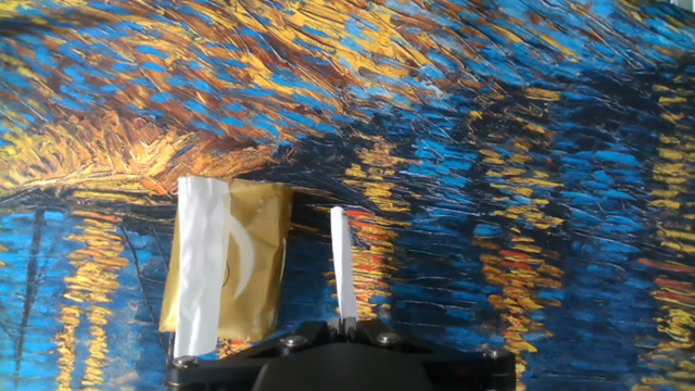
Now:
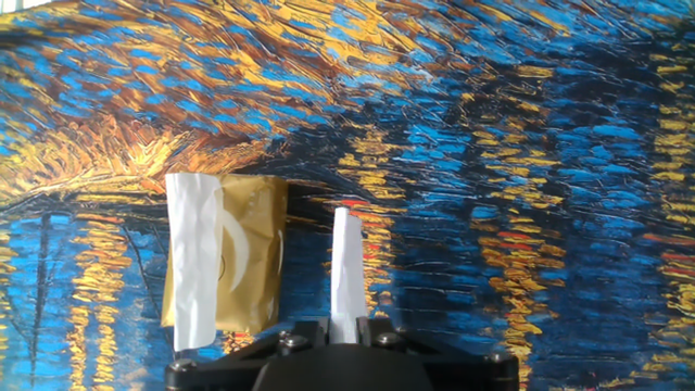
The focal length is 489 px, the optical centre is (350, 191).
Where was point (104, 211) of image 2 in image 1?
[102, 209]
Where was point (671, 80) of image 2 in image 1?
[672, 111]
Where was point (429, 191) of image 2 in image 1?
[434, 206]
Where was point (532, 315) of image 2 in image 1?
[528, 333]
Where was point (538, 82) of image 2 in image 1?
[545, 104]
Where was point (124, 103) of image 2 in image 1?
[128, 100]
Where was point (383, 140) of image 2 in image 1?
[391, 153]
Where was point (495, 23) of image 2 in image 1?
[506, 44]
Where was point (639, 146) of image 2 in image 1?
[638, 172]
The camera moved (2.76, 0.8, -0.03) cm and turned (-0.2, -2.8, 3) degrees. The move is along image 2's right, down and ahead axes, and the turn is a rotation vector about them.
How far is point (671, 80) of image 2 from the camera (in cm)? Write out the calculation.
In image 1: (672, 111)
Lens distortion: small
Corrected for the turn = (672, 111) rotated by (0.2, 2.8, -3) degrees = (703, 88)
Parallax in x = 703 - 671 = 32 px
Pixels from centre = 703 - 350 = 353 px
Depth = (focal length · move right - pixels from centre · move ahead) / parallax = (489 · 2.76 - 353 · (-0.03)) / 32 = (1349.64 - (-10.59)) / 32 = 1360.23 / 32 = 42.5 cm
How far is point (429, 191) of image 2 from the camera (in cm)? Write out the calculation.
In image 1: (434, 206)
Lens distortion: small
Corrected for the turn = (434, 206) rotated by (0.2, 2.8, -3) degrees = (459, 199)
Parallax in x = 459 - 429 = 30 px
Pixels from centre = 459 - 350 = 109 px
Depth = (focal length · move right - pixels from centre · move ahead) / parallax = (489 · 2.76 - 109 · (-0.03)) / 30 = (1349.64 - (-3.27)) / 30 = 1352.91 / 30 = 45.1 cm
